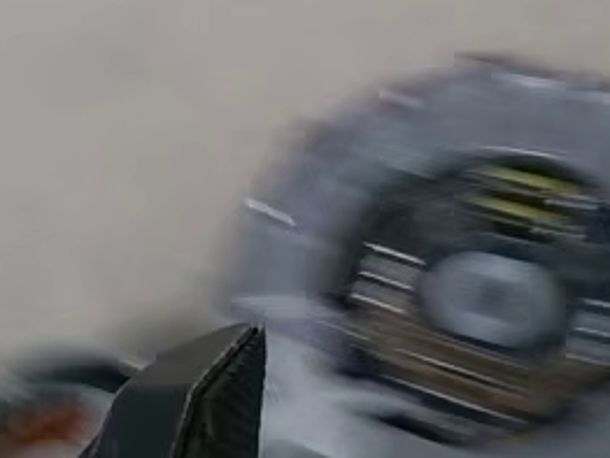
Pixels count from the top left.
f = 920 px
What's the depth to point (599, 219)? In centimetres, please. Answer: ~12.5 cm
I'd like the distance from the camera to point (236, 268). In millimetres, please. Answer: ~160 mm
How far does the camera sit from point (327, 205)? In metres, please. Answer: ~0.144 m
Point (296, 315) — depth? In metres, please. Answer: ~0.140 m
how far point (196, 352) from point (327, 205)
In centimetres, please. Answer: ~5.9 cm
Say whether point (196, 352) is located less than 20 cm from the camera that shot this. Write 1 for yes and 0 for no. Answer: 1
